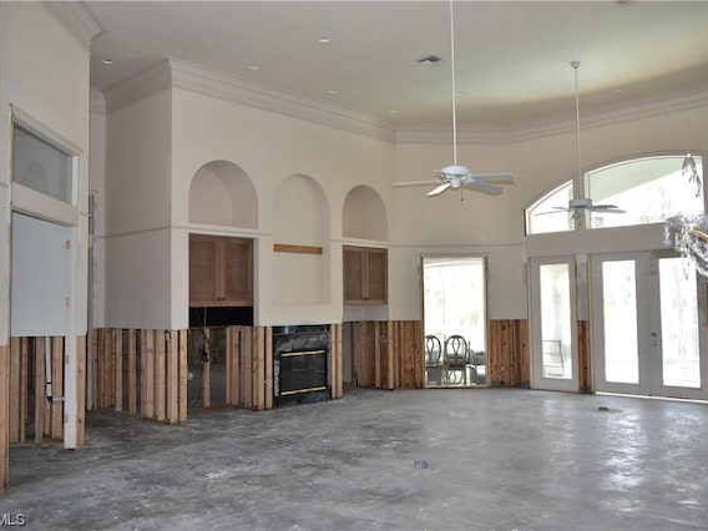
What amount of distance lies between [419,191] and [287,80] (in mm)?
3602

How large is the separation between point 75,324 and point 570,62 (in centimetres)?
717

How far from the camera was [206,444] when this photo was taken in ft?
23.0

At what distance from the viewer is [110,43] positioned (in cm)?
765

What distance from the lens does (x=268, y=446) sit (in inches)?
270

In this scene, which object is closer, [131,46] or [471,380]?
[131,46]

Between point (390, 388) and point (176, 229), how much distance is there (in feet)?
16.3

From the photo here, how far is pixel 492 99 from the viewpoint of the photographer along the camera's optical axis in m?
10.2

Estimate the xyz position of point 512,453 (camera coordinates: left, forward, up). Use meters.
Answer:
(-1.65, 6.53, -1.95)

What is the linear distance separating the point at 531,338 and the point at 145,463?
7.45 metres

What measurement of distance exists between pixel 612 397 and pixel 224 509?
7.61 m

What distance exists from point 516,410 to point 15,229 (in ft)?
22.6

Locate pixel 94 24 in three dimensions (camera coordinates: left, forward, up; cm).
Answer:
(291, 694, 270)

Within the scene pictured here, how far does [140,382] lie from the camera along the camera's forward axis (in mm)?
8793

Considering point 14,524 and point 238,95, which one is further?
point 238,95

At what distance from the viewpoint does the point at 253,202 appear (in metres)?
9.27

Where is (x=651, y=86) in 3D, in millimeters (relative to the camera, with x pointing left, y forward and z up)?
(-4599, 9774, 2769)

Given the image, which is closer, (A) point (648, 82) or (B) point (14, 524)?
(B) point (14, 524)

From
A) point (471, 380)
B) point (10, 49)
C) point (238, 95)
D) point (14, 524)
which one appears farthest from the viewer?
point (471, 380)

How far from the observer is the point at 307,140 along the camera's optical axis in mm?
10065

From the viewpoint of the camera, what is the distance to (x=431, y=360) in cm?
1170

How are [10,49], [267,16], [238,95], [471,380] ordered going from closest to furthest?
[10,49]
[267,16]
[238,95]
[471,380]

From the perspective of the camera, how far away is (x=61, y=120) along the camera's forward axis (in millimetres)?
6274
